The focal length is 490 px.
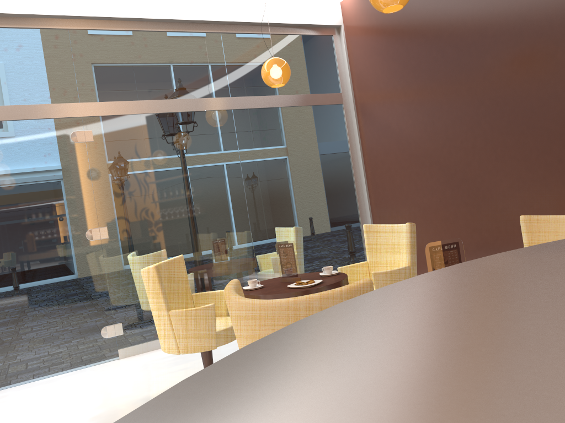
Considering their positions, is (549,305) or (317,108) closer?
(549,305)

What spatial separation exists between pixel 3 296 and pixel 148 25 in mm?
3132

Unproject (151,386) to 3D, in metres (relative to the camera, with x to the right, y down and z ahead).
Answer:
(-1.07, 1.43, 3.99)

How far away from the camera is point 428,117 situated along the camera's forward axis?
520cm

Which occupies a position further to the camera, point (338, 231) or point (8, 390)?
point (338, 231)

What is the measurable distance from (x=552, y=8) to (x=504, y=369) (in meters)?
4.11

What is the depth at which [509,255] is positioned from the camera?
1.18m

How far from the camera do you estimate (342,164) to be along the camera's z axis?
20.7ft

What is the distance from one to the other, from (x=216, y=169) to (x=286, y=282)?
2063 millimetres

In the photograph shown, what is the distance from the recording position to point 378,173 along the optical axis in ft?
20.0

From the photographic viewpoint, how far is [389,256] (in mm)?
4451

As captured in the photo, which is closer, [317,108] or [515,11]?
[515,11]

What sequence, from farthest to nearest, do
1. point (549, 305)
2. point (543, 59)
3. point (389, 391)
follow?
point (543, 59)
point (549, 305)
point (389, 391)

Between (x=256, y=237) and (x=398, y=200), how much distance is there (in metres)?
1.75

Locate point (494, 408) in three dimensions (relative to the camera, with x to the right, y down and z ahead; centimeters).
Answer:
(18, 17, 42)

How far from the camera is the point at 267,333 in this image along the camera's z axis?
1.70 meters

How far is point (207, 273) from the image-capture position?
17.9 feet

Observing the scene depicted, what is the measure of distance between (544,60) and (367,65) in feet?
8.06

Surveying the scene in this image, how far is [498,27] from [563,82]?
2.74 ft

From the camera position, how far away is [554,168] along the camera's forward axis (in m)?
3.94

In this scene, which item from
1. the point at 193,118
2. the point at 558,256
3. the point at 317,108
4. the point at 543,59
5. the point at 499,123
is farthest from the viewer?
the point at 317,108

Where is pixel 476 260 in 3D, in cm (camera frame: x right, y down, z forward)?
(47, 12, 117)

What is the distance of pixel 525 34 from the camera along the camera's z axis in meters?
4.01
